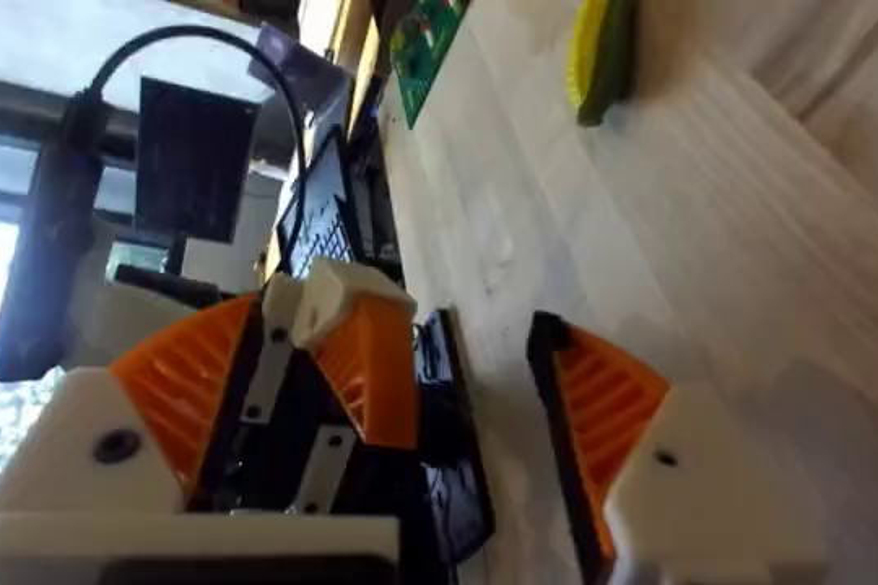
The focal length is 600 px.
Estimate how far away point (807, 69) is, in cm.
24.2
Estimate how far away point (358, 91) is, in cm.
130.9
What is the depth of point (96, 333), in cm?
30.4
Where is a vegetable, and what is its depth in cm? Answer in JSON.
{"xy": [599, 57], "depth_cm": 33.3}
